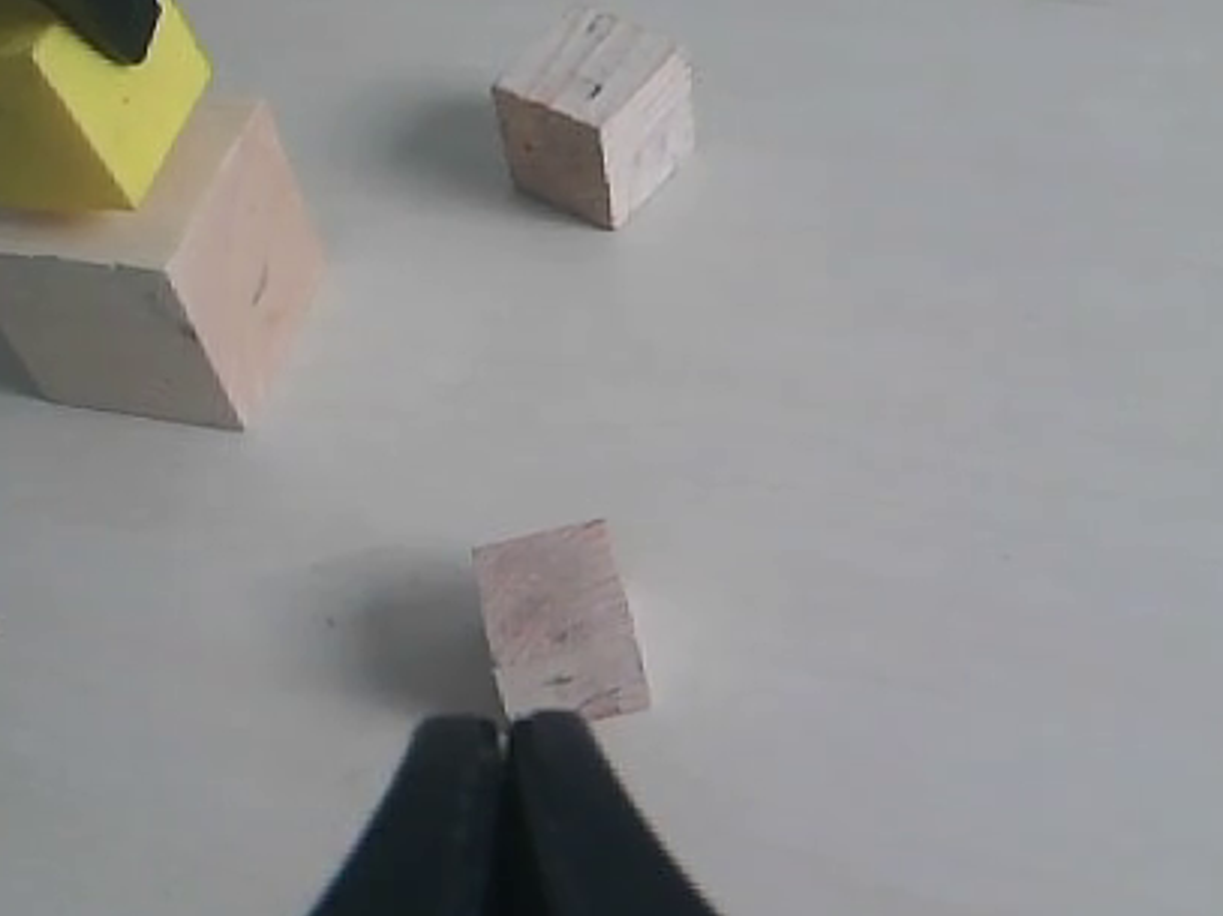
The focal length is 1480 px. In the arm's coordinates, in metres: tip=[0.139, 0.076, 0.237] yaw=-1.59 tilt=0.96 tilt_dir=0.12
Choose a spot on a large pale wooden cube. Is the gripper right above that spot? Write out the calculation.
Large pale wooden cube: at (160, 307)
Spot straight below the gripper: below the picture
Error right in the picture: about -0.142 m
Error up in the picture: about 0.242 m
Picture right, in the arm's axes = (cos(yaw), sin(yaw)) = (cos(-1.59), sin(-1.59)) = (-0.019, -1.000)
Picture up, in the arm's axes = (-sin(yaw), cos(yaw)) = (1.000, -0.019)
Move = error right * picture right + error up * picture up = -0.142 * (-0.019, -1.000) + 0.242 * (1.000, -0.019) = (0.245, 0.137) m
Target = tip + move = (0.139, 0.076) + (0.245, 0.137) = (0.384, 0.213) m
Distance to move = sqrt(0.245^2 + 0.137^2) = 0.281 m
Lined up (within 0.02 m)? 0.281 >= 0.02, so no
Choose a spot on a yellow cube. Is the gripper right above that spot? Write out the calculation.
Yellow cube: at (31, 118)
Spot straight below the gripper: below the picture
Error right in the picture: about -0.159 m
Error up in the picture: about 0.263 m
Picture right, in the arm's axes = (cos(yaw), sin(yaw)) = (cos(-1.59), sin(-1.59)) = (-0.019, -1.000)
Picture up, in the arm's axes = (-sin(yaw), cos(yaw)) = (1.000, -0.019)
Move = error right * picture right + error up * picture up = -0.159 * (-0.019, -1.000) + 0.263 * (1.000, -0.019) = (0.266, 0.154) m
Target = tip + move = (0.139, 0.076) + (0.266, 0.154) = (0.405, 0.230) m
Distance to move = sqrt(0.266^2 + 0.154^2) = 0.307 m
Lined up (within 0.02 m)? 0.307 >= 0.02, so no
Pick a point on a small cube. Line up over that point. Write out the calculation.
Small cube: at (593, 103)
Spot straight below the gripper: below the picture
Error right in the picture: about -0.006 m
Error up in the picture: about 0.326 m
Picture right, in the arm's axes = (cos(yaw), sin(yaw)) = (cos(-1.59), sin(-1.59)) = (-0.019, -1.000)
Picture up, in the arm's axes = (-sin(yaw), cos(yaw)) = (1.000, -0.019)
Move = error right * picture right + error up * picture up = -0.006 * (-0.019, -1.000) + 0.326 * (1.000, -0.019) = (0.326, 0.000) m
Target = tip + move = (0.139, 0.076) + (0.326, 0.000) = (0.465, 0.076) m
Distance to move = sqrt(0.326^2 + 0.000^2) = 0.326 m
Already lined up (within 0.02 m)? 0.326 >= 0.02, so no
